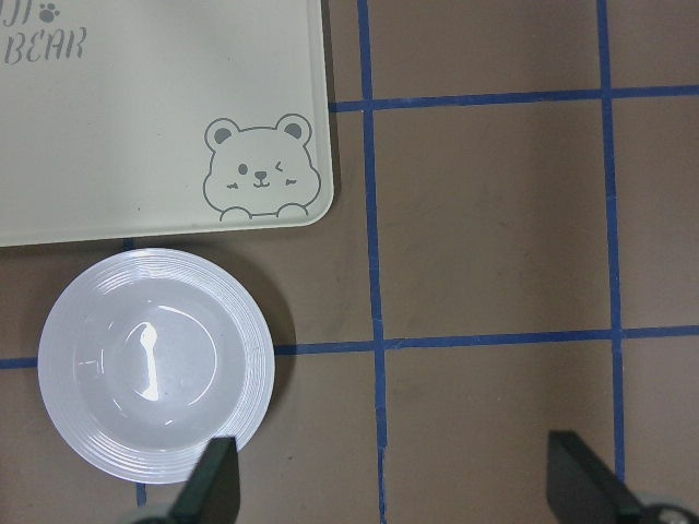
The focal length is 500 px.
Question: If the two vertical halves of the frame changed places, would the part of the plate at pixel (155,364) be found to the right of the centre line?
Answer: Yes

Question: Suppose the plate at pixel (155,364) gets nudged to the right in the picture; would it end up more centred?
Answer: Yes

